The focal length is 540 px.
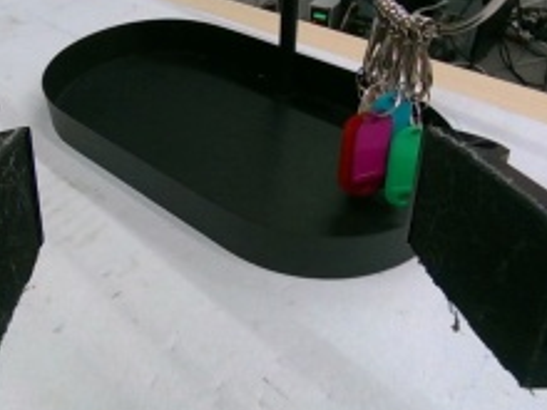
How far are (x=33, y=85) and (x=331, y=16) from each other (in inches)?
55.11

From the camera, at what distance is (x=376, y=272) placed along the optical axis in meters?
0.280

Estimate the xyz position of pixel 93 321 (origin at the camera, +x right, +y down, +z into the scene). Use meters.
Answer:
(-0.086, 0.056, 0.249)

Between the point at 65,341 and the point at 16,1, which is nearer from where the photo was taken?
the point at 65,341

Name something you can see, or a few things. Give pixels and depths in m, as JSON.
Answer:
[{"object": "tray", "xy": [177, 197], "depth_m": 0.290}, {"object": "tags", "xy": [381, 155], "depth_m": 0.286}]

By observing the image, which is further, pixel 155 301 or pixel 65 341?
pixel 155 301

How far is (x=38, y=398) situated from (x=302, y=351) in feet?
0.380

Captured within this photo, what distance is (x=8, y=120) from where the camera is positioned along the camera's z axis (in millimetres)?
374

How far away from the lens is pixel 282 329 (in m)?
0.253

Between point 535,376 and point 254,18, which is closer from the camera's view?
point 535,376

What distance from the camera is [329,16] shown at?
168.7 centimetres

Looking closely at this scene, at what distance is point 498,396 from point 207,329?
0.400ft

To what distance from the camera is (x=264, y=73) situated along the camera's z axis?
0.414m

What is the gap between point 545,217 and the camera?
81 mm

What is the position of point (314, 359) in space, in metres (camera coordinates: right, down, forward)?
(0.017, 0.067, 0.243)

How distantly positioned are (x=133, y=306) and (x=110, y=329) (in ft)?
0.052

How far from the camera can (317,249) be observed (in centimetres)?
26.1

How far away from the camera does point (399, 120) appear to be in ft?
0.900
